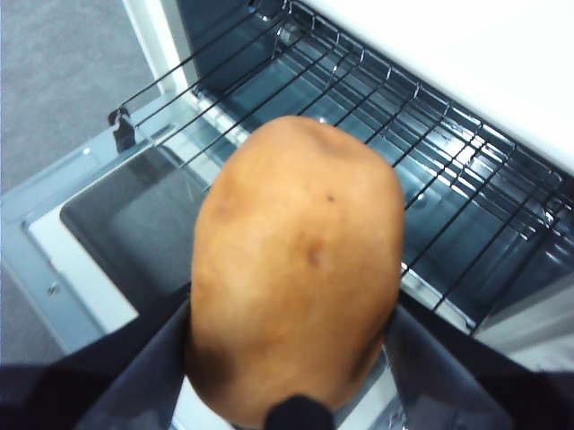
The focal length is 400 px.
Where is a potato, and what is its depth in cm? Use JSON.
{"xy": [296, 270], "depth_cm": 8.9}
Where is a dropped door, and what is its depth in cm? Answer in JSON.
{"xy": [108, 225], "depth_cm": 31.8}
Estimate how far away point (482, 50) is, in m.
0.11
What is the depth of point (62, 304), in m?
0.26
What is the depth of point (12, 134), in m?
0.36
